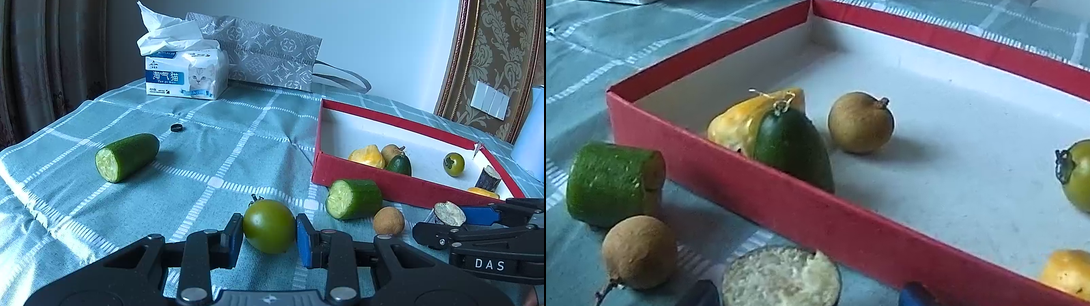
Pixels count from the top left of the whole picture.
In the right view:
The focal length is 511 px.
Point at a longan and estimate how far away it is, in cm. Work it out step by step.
Location: (639, 252)
Opposite edges: (639, 215), (639, 290)
Size in pixels = 290 − 215 = 75 px
Physical size ≈ 2.6 cm
Depth = focal length × physical size ÷ size in pixels = 511 × 2.6 ÷ 75 = 17.7 cm
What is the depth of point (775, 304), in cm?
13.8
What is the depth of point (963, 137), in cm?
26.5
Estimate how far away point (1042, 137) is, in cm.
26.9
